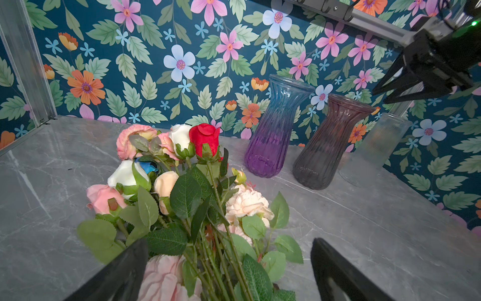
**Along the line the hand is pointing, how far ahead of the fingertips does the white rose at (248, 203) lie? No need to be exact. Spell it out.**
Twelve centimetres

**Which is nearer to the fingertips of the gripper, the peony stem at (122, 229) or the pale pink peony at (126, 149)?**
The peony stem

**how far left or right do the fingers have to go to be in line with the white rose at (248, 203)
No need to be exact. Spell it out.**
Three centimetres to the right

